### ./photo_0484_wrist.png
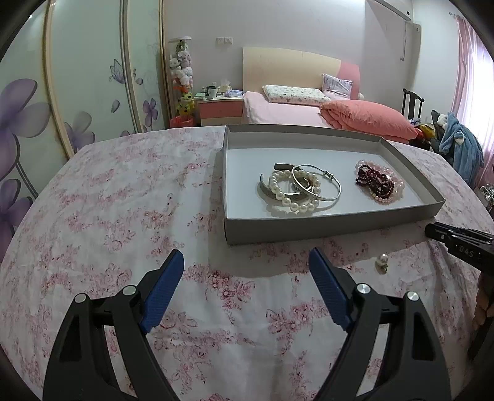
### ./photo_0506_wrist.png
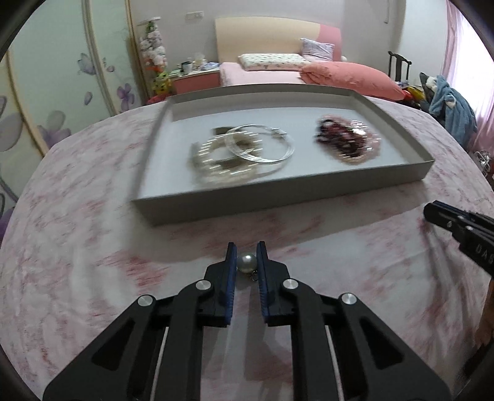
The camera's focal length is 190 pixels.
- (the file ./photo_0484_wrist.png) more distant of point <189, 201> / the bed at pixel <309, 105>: the bed at pixel <309, 105>
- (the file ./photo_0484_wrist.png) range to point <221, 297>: 0.133 metres
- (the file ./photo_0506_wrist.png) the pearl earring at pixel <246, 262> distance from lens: 0.115 metres
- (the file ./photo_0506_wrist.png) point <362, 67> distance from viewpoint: 0.937 metres
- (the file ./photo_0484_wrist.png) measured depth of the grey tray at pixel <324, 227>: 0.162 metres
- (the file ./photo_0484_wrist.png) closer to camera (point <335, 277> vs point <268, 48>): point <335, 277>
